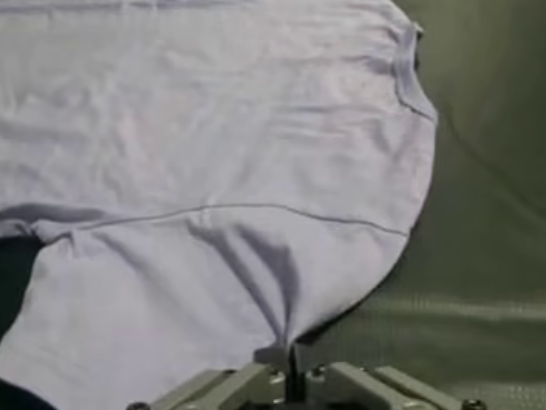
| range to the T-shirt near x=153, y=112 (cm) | 40 |
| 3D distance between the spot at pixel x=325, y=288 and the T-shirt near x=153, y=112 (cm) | 22 |
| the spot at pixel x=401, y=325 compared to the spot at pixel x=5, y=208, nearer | spot at pixel x=401, y=325 |
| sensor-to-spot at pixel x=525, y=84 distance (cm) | 40 |
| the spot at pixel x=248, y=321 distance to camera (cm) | 25 |
